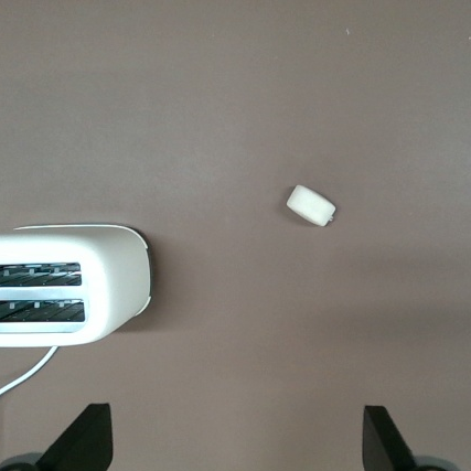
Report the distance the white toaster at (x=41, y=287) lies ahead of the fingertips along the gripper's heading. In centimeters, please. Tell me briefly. 33.1 centimeters along the approach axis.
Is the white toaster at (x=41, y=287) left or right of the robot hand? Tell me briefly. Hmm, left.
